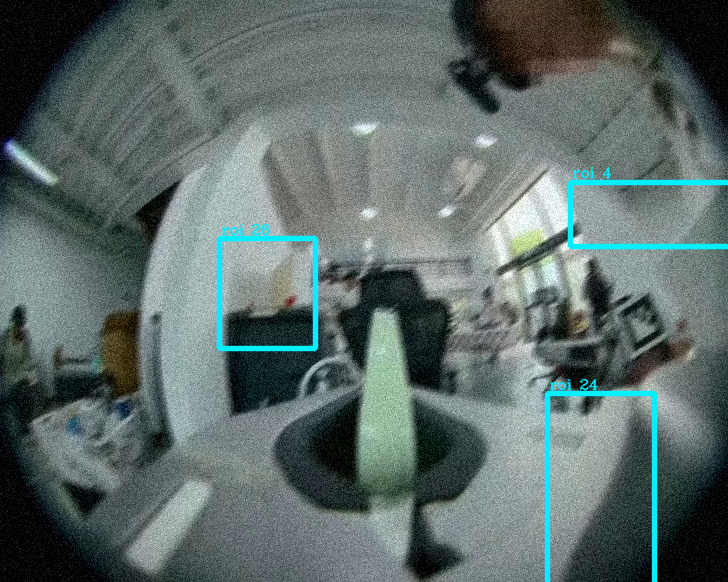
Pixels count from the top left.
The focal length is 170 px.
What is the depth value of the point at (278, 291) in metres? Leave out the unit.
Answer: 2.09
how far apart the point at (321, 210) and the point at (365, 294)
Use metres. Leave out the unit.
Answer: 6.82
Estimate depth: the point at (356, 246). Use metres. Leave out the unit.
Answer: 6.64
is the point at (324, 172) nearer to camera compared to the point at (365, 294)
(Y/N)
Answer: N.
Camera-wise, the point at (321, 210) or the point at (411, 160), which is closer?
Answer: point at (411, 160)
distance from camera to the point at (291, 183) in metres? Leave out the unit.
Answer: 4.90
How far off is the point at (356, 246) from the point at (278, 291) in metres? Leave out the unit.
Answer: 4.99
